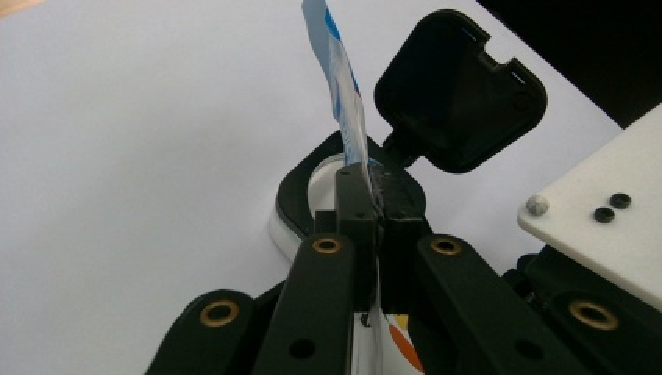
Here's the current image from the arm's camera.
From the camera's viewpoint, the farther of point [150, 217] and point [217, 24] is point [217, 24].
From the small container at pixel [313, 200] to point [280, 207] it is 0.020 m.
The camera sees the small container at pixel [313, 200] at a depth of 0.191 m.
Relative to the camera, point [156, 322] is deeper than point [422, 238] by 0.140 m.
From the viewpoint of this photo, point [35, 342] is 0.200 m away.
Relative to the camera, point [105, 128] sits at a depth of 0.252 m.
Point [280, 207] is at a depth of 0.181 m.
